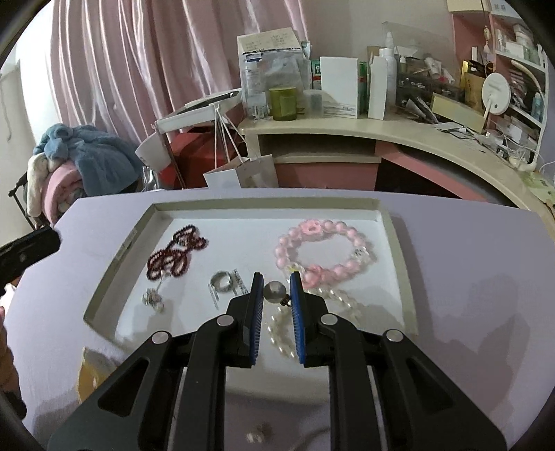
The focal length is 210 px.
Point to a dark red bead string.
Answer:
[173, 257]

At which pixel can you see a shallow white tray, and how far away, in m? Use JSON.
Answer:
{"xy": [392, 236], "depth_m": 0.185}

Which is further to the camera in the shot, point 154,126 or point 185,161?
point 185,161

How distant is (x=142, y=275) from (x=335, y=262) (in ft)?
0.702

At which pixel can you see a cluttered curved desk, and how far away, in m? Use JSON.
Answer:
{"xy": [399, 135], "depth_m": 0.449}

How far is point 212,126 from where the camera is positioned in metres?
0.733

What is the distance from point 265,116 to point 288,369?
0.605 metres

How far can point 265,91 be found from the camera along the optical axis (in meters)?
0.517

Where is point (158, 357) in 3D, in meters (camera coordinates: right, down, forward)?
(-0.040, 0.044, 0.053)

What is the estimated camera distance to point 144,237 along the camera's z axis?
244mm

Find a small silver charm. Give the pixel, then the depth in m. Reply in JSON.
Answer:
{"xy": [153, 298], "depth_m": 0.183}

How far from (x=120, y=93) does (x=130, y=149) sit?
0.326 metres

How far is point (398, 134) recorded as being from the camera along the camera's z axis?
1.496 ft

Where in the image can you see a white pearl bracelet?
(281, 333)

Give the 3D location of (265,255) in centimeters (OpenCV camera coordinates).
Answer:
(-1.1, 3.0, 21.1)

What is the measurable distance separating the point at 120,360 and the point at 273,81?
0.672m

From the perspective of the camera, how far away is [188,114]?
48.5cm

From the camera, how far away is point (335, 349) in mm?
62

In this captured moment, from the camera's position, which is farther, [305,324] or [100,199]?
[100,199]

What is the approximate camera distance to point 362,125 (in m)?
0.504

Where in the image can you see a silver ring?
[222, 280]

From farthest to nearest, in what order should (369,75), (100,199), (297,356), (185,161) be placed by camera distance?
(185,161)
(369,75)
(100,199)
(297,356)

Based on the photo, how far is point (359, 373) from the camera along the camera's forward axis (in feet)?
0.161
